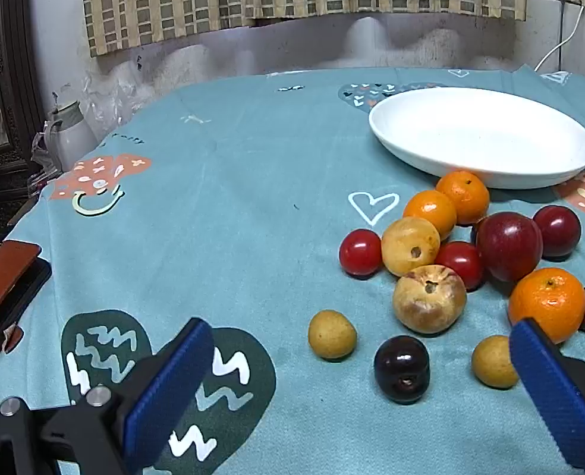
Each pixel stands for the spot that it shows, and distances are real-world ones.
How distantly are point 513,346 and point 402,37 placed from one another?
114.9 centimetres

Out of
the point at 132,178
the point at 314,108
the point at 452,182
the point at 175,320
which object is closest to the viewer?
the point at 175,320

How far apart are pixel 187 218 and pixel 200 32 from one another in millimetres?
900

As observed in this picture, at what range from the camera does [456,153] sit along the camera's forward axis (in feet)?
1.145

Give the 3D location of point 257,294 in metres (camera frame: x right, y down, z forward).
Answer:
(-0.024, 0.037, 0.239)

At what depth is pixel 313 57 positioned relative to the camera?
3.553ft

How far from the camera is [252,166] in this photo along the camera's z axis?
1.246 ft

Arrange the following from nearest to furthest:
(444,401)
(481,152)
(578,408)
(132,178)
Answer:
(578,408) < (444,401) < (481,152) < (132,178)

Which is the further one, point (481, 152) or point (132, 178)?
point (132, 178)

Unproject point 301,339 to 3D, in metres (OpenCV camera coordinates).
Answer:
(0.004, 0.059, 0.206)

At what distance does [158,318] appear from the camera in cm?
22.8

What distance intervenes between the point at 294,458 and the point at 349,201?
0.708 ft

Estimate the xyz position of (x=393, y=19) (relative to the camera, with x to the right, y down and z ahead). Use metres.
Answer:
(0.293, -0.680, 0.963)

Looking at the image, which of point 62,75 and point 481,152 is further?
point 62,75

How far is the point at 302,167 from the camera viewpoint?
36.7 cm

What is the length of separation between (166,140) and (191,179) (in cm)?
13.8

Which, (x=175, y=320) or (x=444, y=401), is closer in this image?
(x=444, y=401)

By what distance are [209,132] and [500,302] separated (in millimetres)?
406

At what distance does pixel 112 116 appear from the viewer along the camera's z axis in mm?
1067

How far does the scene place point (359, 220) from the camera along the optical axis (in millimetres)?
285

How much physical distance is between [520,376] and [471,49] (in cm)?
120.2

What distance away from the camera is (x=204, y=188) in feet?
1.163

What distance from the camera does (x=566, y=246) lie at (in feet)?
0.659
